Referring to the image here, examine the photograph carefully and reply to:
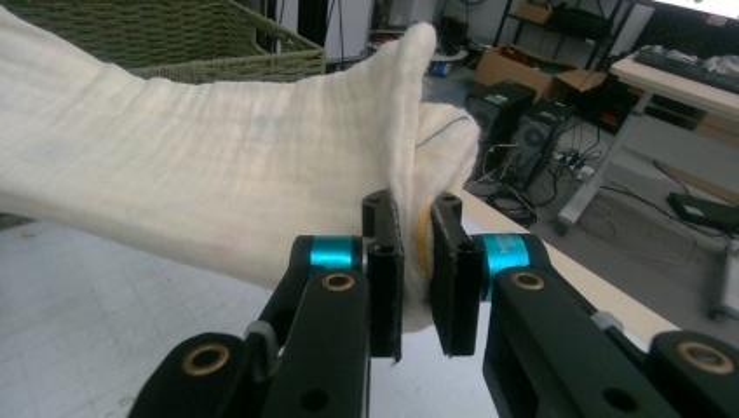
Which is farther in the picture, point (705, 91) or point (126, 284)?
point (705, 91)

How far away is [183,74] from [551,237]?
4.815ft

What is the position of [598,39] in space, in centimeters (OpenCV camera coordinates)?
(147.2, -109.1, 239.4)

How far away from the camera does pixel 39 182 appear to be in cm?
14.8

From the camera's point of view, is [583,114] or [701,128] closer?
[701,128]

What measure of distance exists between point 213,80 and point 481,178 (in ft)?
5.00

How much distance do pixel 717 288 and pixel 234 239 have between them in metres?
1.85

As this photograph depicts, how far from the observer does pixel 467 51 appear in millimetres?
3015

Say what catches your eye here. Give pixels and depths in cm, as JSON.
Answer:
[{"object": "cloth", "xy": [201, 164], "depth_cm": 16.1}]

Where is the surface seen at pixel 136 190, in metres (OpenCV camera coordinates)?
(-0.093, -0.008, 0.151)

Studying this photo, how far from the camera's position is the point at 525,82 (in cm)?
234.2

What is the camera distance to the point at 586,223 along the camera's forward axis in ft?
5.25

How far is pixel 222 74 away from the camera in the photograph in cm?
37.1

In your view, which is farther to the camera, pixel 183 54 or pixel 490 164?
pixel 490 164

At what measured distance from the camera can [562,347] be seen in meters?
0.05

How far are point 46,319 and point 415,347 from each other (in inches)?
10.44

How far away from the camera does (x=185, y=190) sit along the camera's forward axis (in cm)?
15.4

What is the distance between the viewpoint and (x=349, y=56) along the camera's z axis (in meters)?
2.38
